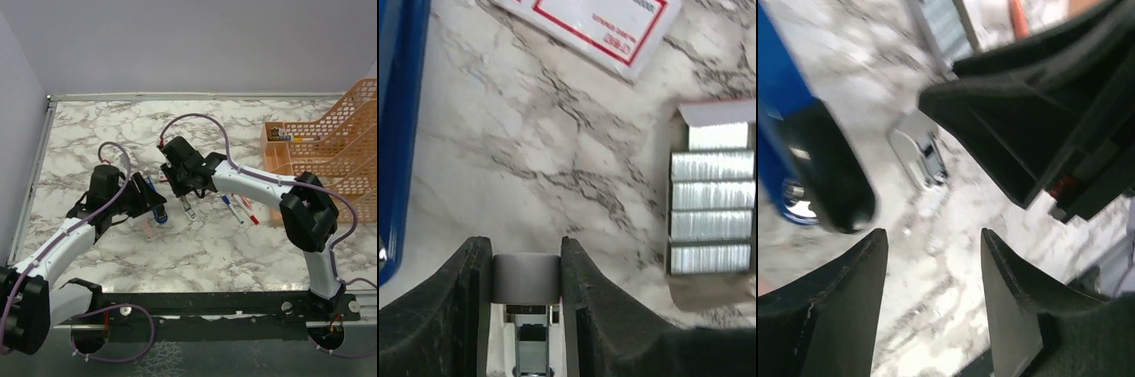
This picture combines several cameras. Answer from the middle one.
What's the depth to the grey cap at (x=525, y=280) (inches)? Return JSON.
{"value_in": 5.6}
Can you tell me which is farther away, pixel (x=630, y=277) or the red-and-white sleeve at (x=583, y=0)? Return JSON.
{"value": "pixel (x=630, y=277)"}
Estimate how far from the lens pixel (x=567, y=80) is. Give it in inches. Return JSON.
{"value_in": 7.6}
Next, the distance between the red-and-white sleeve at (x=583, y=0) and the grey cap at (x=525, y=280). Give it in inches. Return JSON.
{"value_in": 4.1}
